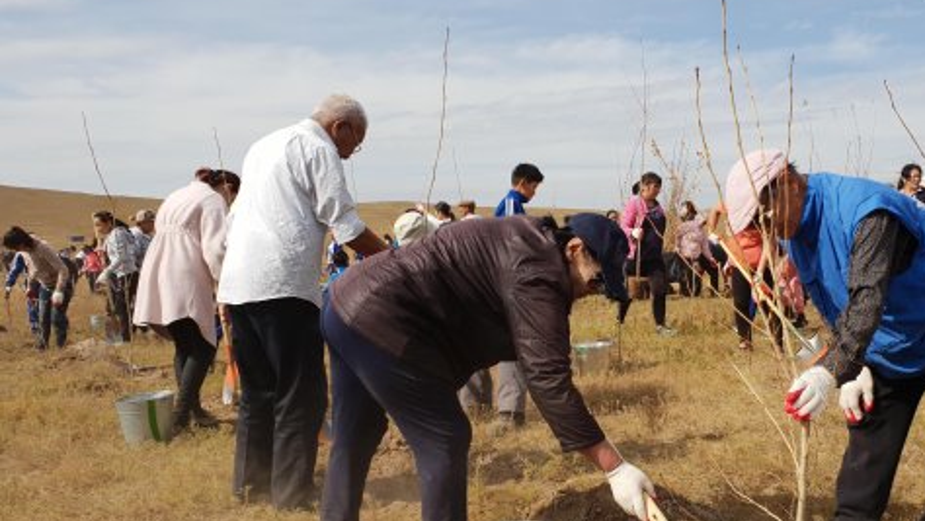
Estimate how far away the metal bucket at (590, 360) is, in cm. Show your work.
Edge pixels: (572, 358), (613, 358)
Real size ≈ 32.5 cm
Size in pixels = 613 − 572 = 41 px
Focal length ≈ 910 px
Depth = focal length × real size ÷ size in pixels = 910 × 32.5 ÷ 41 = 721.3 cm
